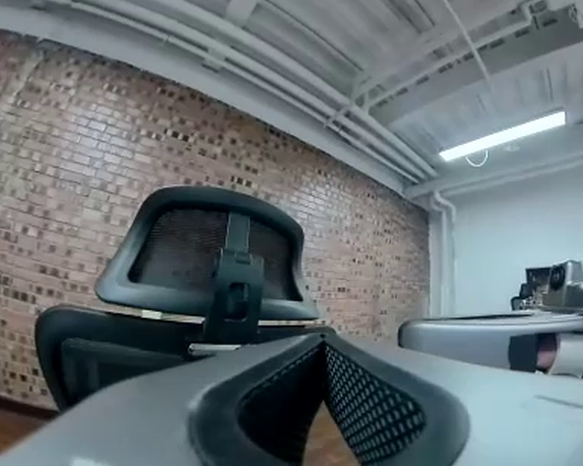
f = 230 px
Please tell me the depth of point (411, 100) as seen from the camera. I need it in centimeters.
176.3
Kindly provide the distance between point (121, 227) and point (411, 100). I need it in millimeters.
2496
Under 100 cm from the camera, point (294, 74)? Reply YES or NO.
NO
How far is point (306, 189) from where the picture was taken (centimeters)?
199.6
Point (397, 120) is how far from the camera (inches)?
75.0
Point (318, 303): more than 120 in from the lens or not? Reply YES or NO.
NO
